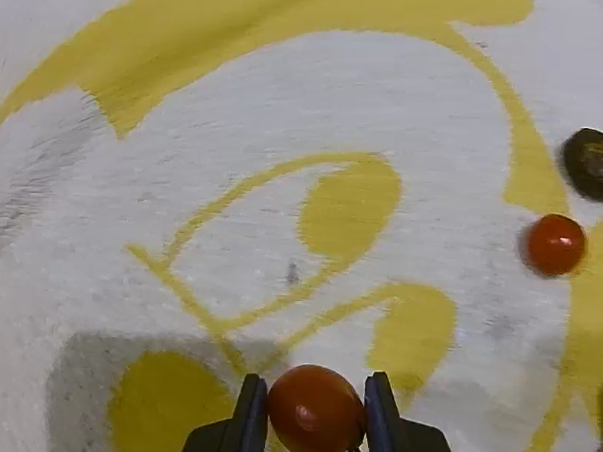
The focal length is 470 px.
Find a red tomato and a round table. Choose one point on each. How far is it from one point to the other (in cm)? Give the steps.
Red tomato: pixel (312, 410), depth ~ 11.2 cm
Round table: pixel (27, 247), depth ~ 17.8 cm
Gap across the image ~ 13.3 cm
Depth gap = 17.8 - 11.2 = 6.6 cm
Straight-line distance = sqrt(gap across the image**2 + depth gap**2) = sqrt(13.3**2 + 6.6**2) = 14.8 cm
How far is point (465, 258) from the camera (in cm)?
20.1
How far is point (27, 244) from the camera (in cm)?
17.9
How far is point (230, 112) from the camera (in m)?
0.212
